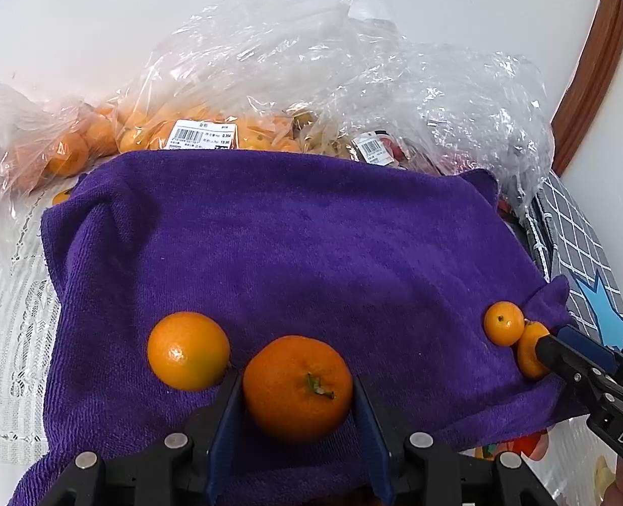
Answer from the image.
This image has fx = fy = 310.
[request] Which is nearest the camera out of pixel [364, 342] and pixel [520, 147]?
[reply] pixel [364, 342]
[request] What's nearer the camera in this picture, pixel [418, 115] or pixel [273, 504]?
[reply] pixel [273, 504]
[request] Depth reading at pixel [313, 440]? Report lengths in meters. Round it.
[reply] about 0.10 m
